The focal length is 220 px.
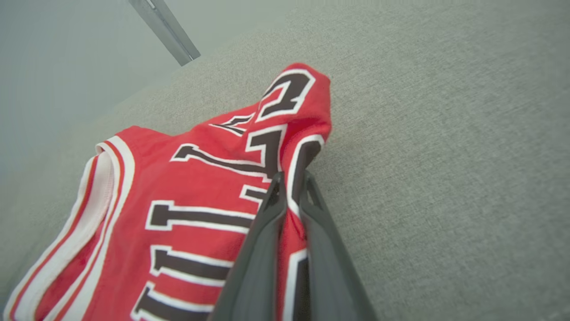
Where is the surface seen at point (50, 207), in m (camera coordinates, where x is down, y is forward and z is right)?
(0.062, 0.269, -0.304)

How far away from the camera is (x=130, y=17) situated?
54.0cm

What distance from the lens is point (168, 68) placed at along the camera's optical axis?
0.645 meters

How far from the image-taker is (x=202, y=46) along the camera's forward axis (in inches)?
24.86

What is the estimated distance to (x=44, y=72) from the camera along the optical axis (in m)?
0.572

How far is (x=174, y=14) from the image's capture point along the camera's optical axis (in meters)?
0.562

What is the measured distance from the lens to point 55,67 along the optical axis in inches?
22.43

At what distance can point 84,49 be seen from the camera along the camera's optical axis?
0.554m

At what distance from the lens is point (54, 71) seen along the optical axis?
1.888ft

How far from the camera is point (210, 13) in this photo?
0.568 meters
